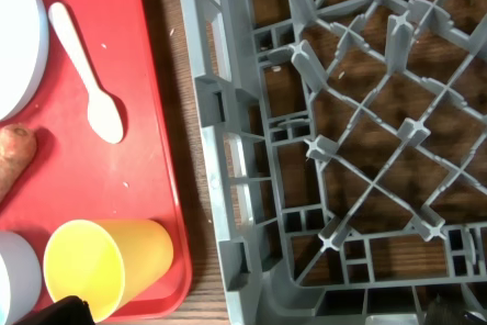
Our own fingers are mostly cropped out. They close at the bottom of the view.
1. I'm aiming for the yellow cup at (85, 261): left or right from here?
left
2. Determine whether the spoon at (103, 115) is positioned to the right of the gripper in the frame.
no
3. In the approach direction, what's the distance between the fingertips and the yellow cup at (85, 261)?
167mm
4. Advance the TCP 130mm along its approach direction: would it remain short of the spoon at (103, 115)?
yes
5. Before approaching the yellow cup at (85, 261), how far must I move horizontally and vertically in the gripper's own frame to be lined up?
left: 142mm, down: 109mm
